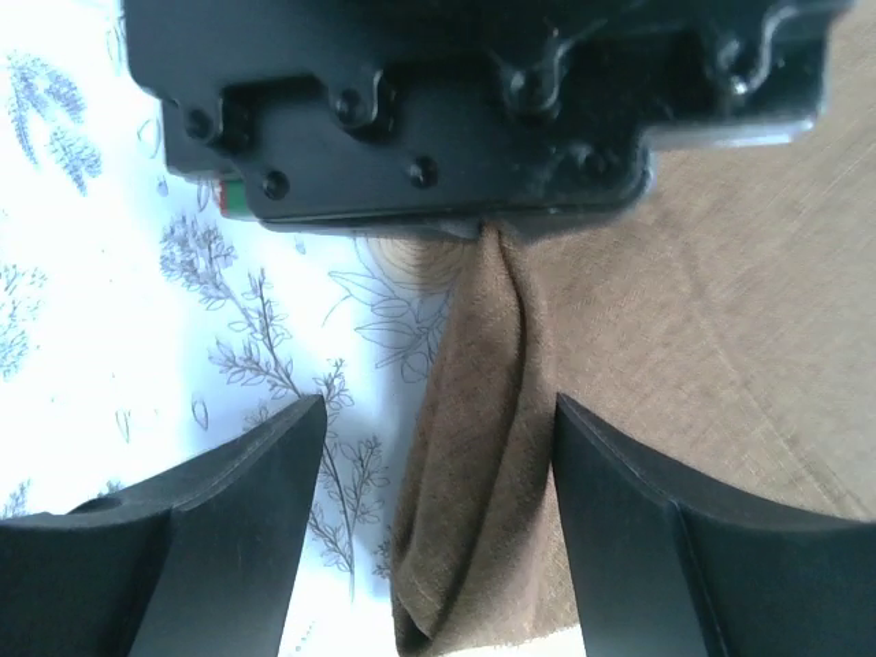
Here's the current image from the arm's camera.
the brown cloth napkin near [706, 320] distance from lens - 19 cm
L/R of the brown cloth napkin w.r.t. gripper - right
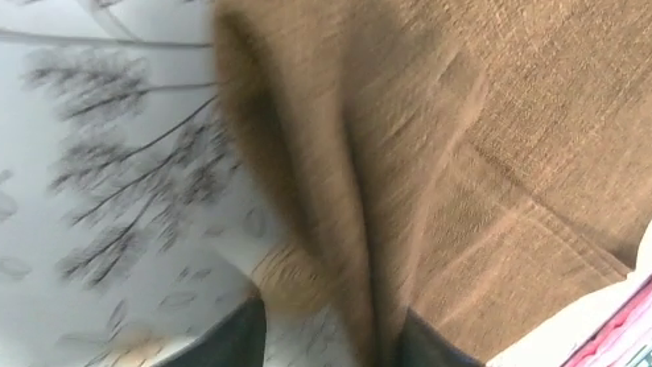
the brown cloth napkin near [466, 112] distance from lens - 14 cm
L/R of the brown cloth napkin w.r.t. gripper - right
